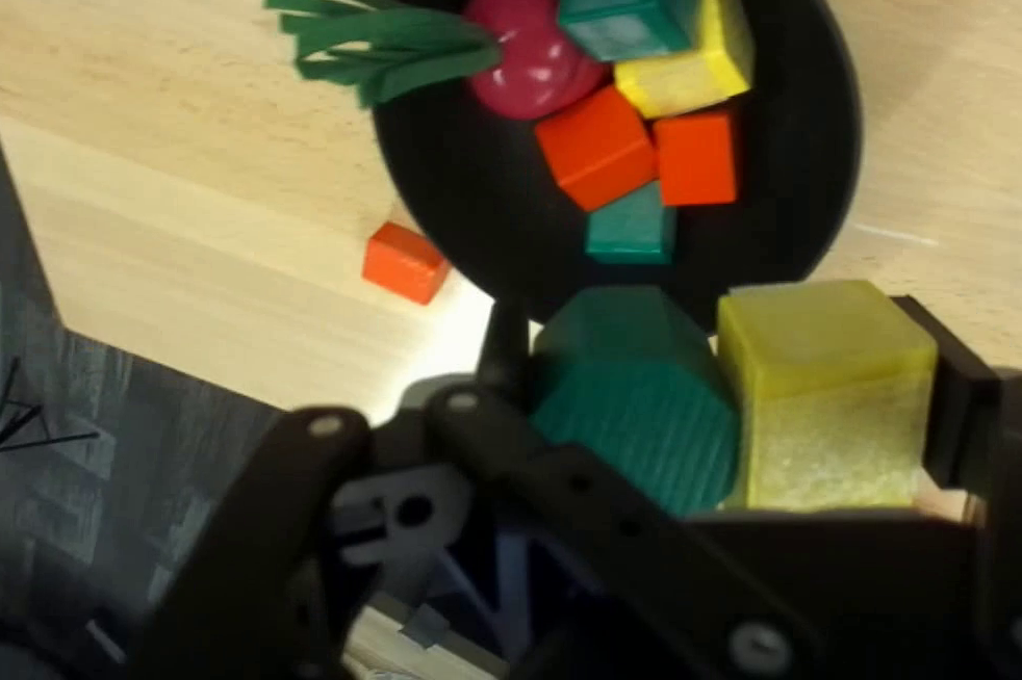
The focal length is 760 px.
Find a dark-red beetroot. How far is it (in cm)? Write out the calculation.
Location: (524, 47)
Edge pixels: (296, 44), (574, 43)
Size in the image = sqrt((574 - 296)^2 + (44 - 43)^2) = 278 px
Physical size: about 8.9 cm
Distance = focal length * physical size / size in the image = 760 * 8.9 / 278 = 24.3 cm
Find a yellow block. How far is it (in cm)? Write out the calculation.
Location: (833, 393)
Edge pixels: (739, 400), (931, 391)
Size in the image = sqrt((931 - 739)^2 + (400 - 391)^2) = 192 px
Physical size: about 3.3 cm
Distance = focal length * physical size / size in the image = 760 * 3.3 / 192 = 13.1 cm
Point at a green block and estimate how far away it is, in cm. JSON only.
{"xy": [635, 400], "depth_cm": 13.0}
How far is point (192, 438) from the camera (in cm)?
226.0
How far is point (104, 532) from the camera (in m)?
2.813
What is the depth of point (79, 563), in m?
3.046
